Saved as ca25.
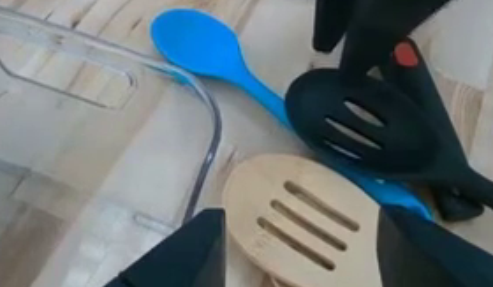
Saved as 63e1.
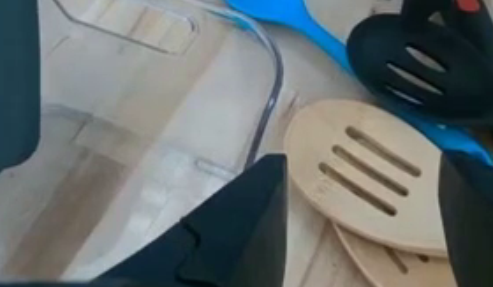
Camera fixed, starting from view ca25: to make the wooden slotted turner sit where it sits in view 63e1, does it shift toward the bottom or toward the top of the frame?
Toward the top.
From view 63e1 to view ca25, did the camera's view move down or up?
Up.
